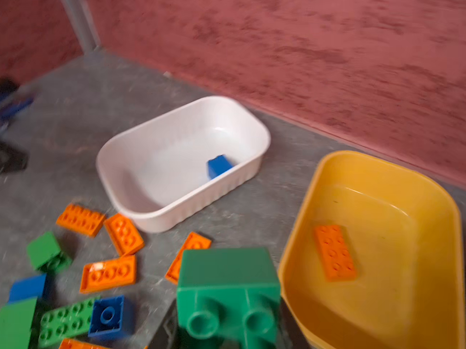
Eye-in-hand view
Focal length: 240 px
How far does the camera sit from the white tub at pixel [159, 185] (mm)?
406 mm

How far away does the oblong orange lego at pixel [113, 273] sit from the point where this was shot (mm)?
310 mm

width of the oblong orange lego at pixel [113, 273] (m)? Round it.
0.03 m

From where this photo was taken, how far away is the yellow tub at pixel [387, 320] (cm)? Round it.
27 cm

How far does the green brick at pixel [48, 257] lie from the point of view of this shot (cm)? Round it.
31 cm

